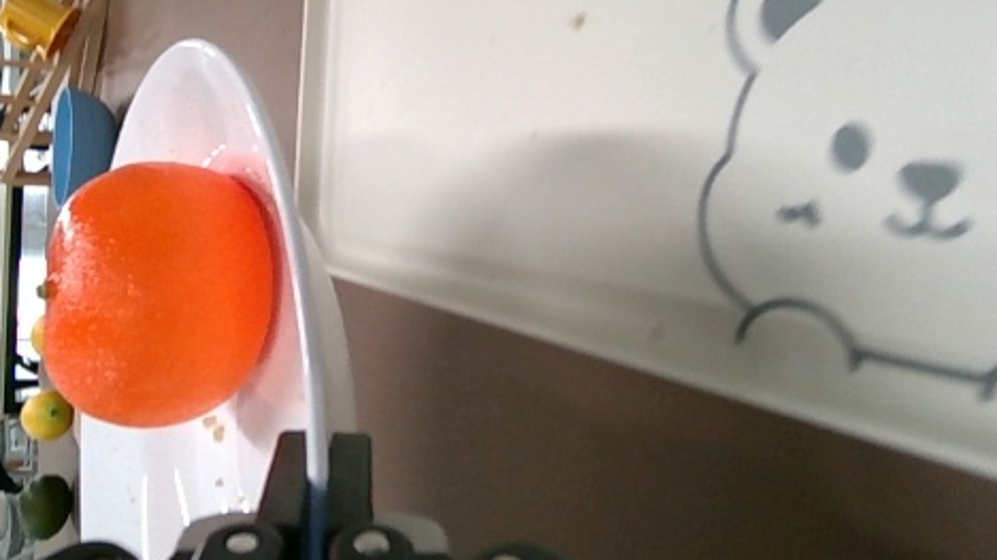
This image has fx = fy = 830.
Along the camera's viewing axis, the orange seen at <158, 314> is 19 centimeters out.
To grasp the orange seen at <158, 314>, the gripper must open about 5 centimeters.
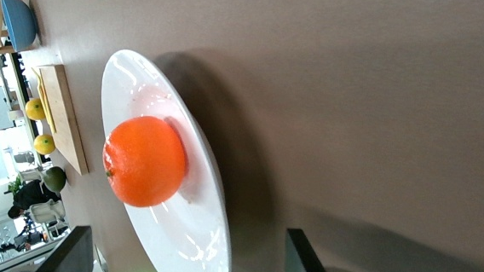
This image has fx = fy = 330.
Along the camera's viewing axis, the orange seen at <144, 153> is 25 centimeters out.
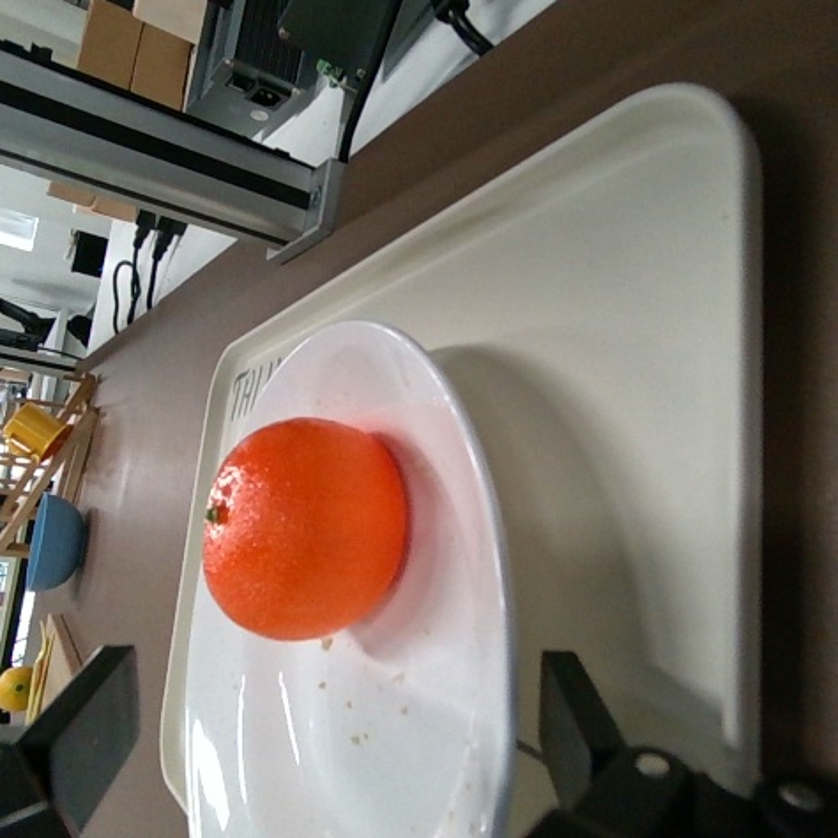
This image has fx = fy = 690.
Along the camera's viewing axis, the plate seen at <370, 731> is 23 centimeters out.
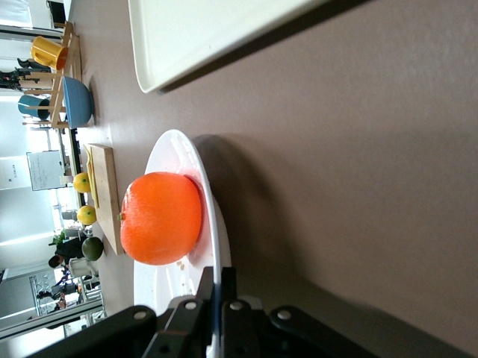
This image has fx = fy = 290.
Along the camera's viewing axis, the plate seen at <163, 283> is 29 centimeters out.
